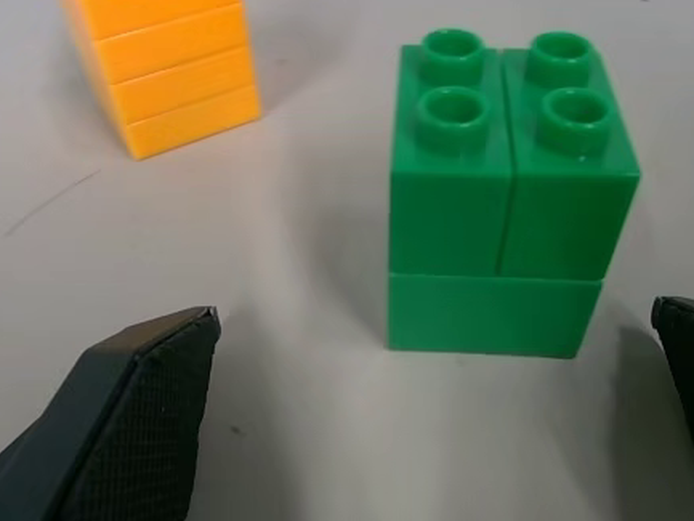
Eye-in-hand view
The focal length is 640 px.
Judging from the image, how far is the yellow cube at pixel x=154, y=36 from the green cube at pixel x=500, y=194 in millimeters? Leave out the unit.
82
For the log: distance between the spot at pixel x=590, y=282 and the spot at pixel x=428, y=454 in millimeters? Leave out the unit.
34
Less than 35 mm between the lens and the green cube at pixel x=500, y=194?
no
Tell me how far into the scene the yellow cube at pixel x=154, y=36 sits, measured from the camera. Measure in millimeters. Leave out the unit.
128
